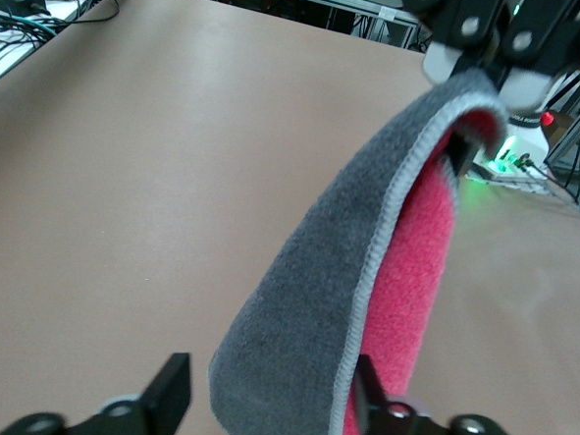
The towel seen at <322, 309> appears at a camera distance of 15 cm.
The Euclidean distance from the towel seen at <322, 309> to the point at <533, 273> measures 63 cm.
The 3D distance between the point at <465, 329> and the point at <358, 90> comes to 72 cm.
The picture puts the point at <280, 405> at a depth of 17 cm.
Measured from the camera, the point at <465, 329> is 51 cm away.
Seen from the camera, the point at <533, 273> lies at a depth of 63 cm.
